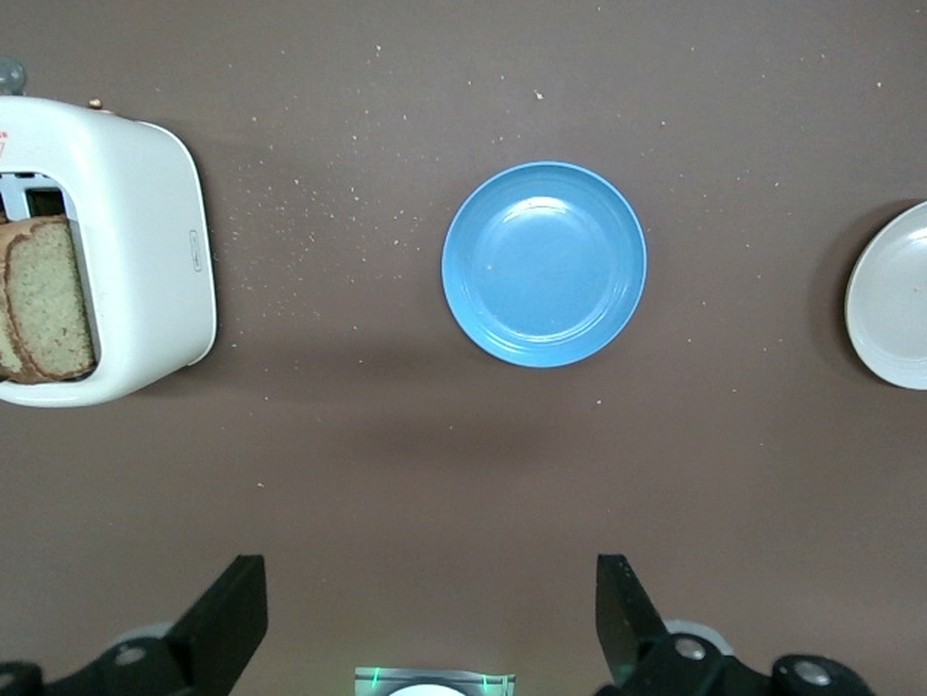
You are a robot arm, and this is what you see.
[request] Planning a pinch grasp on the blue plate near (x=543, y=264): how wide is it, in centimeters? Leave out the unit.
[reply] 19.7
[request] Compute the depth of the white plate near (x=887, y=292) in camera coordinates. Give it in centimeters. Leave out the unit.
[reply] 57.0
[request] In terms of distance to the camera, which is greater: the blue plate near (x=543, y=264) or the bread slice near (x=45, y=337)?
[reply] blue plate
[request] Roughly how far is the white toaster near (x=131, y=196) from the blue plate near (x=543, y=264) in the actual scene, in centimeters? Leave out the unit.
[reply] 35.8
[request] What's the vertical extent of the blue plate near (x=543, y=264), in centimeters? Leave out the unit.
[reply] 2.1
